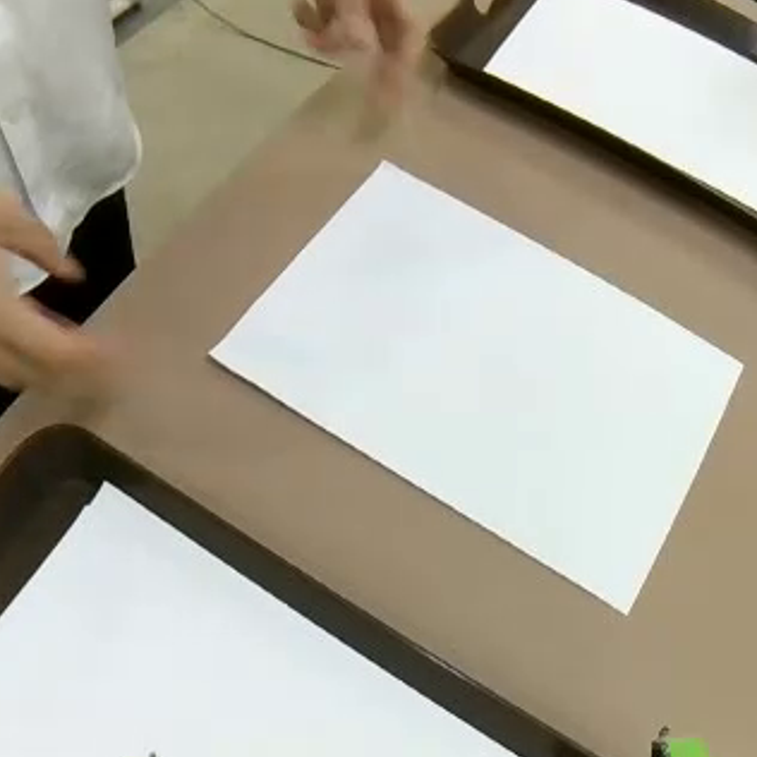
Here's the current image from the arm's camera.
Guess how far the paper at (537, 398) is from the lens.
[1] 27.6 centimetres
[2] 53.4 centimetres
[2] 53.4 centimetres
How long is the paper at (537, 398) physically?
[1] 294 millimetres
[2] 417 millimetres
[1] 294 millimetres
